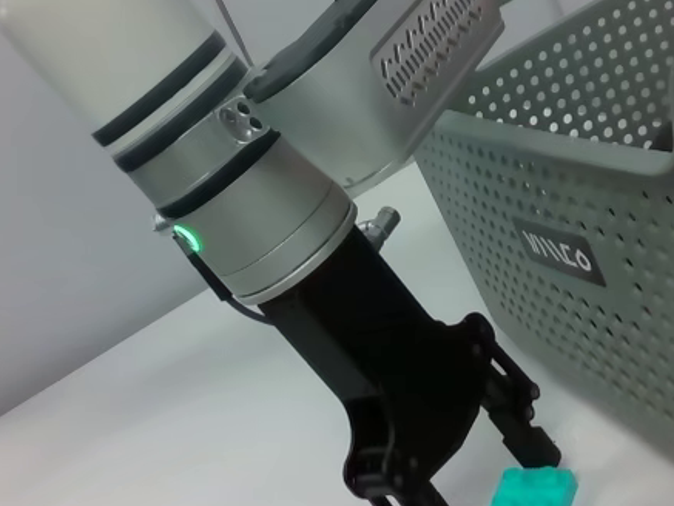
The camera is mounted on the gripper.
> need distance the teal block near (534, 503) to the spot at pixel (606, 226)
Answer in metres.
Approximately 0.131 m.
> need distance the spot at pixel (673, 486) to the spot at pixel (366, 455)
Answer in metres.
Approximately 0.126 m.
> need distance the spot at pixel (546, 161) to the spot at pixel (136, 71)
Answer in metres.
Approximately 0.140 m.
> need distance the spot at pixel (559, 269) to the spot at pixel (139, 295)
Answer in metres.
Approximately 0.475 m.
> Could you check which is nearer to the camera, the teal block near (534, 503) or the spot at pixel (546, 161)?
The spot at pixel (546, 161).
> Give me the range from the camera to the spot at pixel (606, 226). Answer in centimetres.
Approximately 31.6 cm.
